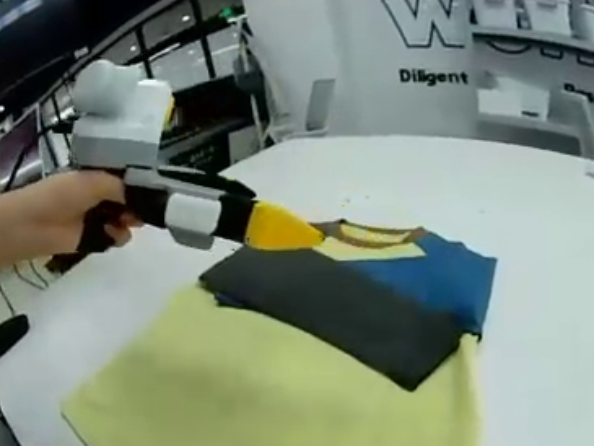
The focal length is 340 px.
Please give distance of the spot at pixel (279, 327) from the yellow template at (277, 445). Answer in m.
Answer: 0.131 meters.
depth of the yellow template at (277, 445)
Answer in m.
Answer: 0.206 meters.
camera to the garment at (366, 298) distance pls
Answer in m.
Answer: 0.339 meters.
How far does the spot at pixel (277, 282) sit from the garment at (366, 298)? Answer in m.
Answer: 0.109 meters.
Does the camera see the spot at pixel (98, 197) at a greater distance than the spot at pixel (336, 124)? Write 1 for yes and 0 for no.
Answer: 0
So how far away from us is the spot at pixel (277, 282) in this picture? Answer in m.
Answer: 0.394 meters.
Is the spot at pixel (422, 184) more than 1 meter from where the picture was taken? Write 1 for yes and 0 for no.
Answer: 0
